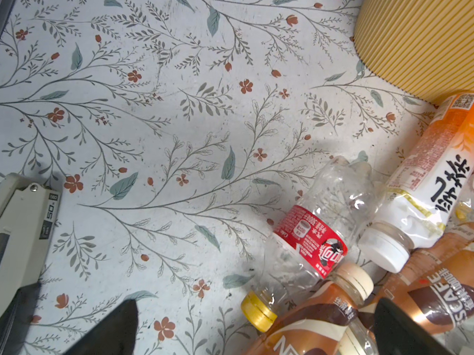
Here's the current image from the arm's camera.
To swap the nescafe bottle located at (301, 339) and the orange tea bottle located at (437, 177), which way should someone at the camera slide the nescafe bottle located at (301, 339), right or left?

right

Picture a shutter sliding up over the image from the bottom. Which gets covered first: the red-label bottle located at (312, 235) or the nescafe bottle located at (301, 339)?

the nescafe bottle

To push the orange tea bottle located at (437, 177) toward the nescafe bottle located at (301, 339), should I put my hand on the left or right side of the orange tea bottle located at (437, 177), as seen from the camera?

right

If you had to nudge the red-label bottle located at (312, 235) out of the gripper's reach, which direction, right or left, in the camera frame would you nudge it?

right

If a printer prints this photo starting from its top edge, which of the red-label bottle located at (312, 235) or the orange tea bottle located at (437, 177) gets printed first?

the orange tea bottle

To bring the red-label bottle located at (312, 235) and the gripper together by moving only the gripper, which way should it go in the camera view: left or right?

right

